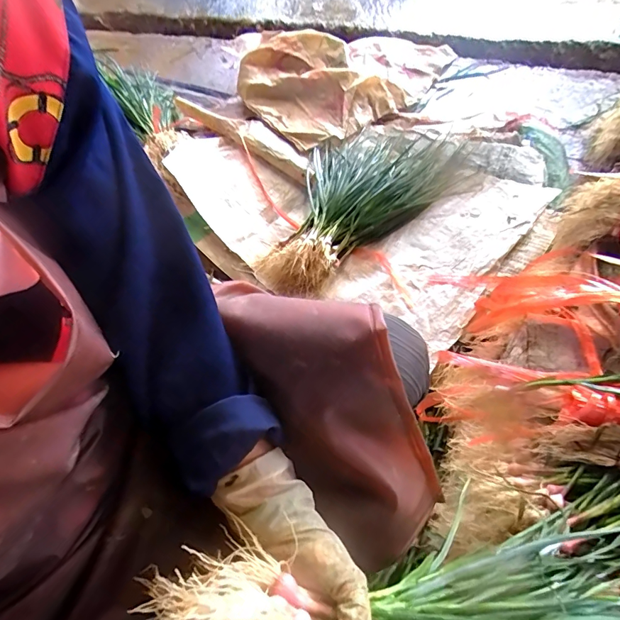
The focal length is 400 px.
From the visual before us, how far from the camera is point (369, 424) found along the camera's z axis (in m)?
0.327

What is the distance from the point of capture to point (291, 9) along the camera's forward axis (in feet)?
5.448

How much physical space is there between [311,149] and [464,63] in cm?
78.2

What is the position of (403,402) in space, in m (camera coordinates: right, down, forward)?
(0.075, 0.074, 0.321)

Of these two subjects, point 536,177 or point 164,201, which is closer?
point 164,201

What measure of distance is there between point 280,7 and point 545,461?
6.300 ft

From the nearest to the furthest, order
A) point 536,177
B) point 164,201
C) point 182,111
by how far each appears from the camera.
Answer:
point 164,201, point 536,177, point 182,111

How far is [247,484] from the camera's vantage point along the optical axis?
1.072ft

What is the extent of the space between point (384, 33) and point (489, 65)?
40.5 centimetres

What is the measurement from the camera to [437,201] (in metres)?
0.950

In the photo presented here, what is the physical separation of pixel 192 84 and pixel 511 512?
154.2 centimetres

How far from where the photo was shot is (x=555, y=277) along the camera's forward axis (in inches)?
25.68

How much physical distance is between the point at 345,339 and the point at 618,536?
1.336ft

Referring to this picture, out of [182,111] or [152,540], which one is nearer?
[152,540]

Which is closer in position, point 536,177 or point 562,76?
point 536,177

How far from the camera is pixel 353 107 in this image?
1.133 m

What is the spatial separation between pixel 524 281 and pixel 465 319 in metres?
0.137

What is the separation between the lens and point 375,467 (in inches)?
13.95

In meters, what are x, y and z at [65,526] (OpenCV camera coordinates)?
(-0.191, 0.169, 0.313)

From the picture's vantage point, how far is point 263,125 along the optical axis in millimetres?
1087

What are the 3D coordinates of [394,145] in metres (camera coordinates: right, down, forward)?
(0.231, -0.450, 1.091)

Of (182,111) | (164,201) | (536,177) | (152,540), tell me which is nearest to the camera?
(164,201)

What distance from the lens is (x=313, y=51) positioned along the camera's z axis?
114.7 centimetres
